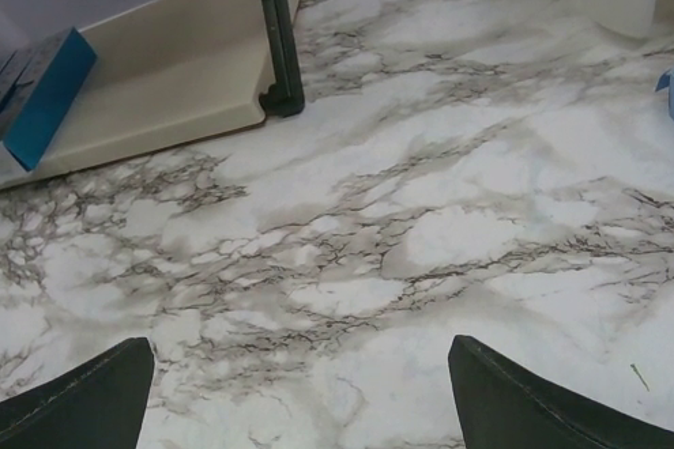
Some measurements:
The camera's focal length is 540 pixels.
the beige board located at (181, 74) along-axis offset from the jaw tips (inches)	16
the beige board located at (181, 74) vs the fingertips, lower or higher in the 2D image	higher
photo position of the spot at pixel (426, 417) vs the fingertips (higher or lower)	lower
